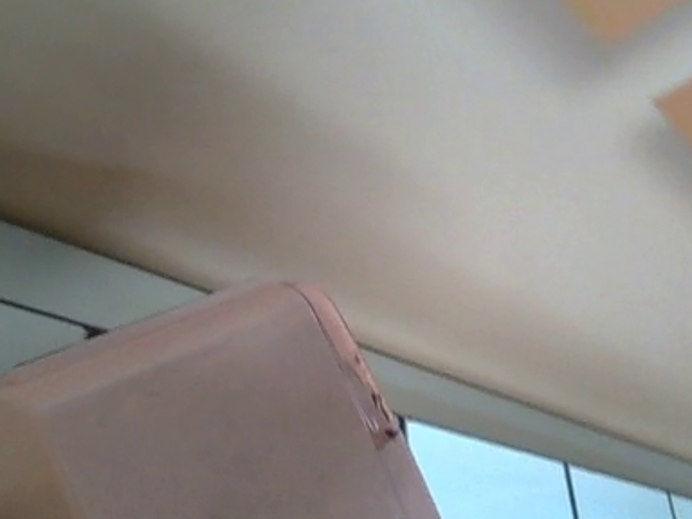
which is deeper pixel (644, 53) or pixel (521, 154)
pixel (521, 154)

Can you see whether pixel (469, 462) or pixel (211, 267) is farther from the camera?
pixel (469, 462)

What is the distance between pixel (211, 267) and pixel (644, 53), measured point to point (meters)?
0.102 m

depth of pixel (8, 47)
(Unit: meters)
0.114 m

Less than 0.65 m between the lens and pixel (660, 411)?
yes

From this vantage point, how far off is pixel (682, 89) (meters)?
0.142 m

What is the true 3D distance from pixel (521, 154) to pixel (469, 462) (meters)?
0.114 m

